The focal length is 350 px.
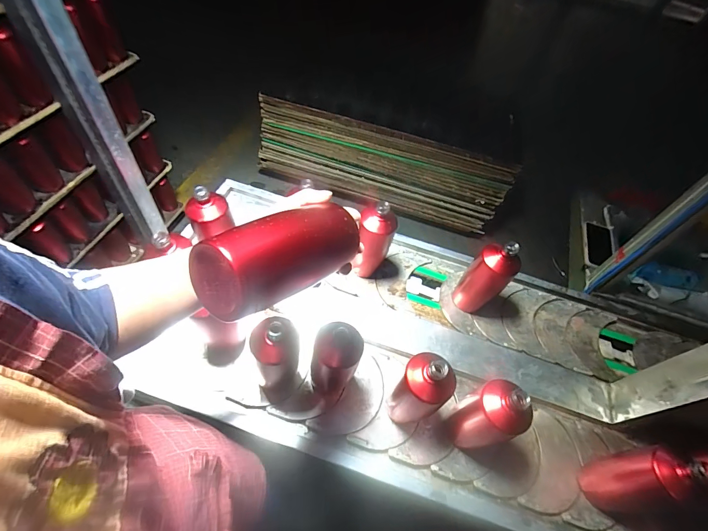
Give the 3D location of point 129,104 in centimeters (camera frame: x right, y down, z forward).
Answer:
(-73.2, -52.6, 113.3)

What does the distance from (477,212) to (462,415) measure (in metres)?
1.255

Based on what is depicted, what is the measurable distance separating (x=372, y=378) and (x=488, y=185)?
3.913 ft

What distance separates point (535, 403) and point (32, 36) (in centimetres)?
97.8

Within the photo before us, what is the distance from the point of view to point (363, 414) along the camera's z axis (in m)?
0.647

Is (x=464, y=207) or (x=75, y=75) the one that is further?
(x=464, y=207)

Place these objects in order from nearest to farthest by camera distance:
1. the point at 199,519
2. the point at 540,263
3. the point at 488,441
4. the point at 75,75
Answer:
1. the point at 199,519
2. the point at 75,75
3. the point at 488,441
4. the point at 540,263

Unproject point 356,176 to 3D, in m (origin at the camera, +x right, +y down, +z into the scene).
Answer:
(0.012, -0.434, 1.684)

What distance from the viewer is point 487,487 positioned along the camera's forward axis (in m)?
0.598

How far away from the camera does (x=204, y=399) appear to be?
62.7 centimetres

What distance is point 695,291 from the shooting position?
1.066 metres

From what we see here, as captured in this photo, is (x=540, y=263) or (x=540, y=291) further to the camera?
(x=540, y=263)

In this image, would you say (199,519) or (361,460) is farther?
(361,460)

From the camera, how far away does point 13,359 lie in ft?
0.560

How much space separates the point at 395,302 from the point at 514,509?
0.427 m

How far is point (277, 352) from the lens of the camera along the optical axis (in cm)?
51.7

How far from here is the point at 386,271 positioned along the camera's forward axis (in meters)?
0.840

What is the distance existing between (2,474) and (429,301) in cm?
74.4

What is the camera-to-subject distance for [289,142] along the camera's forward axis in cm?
161.0

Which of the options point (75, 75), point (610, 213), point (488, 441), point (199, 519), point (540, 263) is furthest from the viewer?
point (540, 263)

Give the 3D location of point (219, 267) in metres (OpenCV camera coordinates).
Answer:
(-0.110, 0.001, 0.284)

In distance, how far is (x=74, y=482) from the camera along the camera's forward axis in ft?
0.625

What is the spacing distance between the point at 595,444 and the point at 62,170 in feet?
4.925
